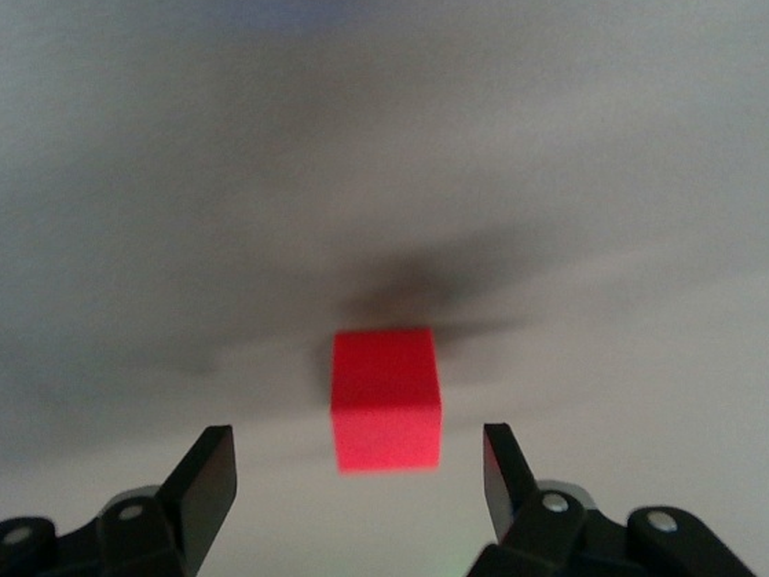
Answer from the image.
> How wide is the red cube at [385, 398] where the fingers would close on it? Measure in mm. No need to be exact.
About 34 millimetres across.
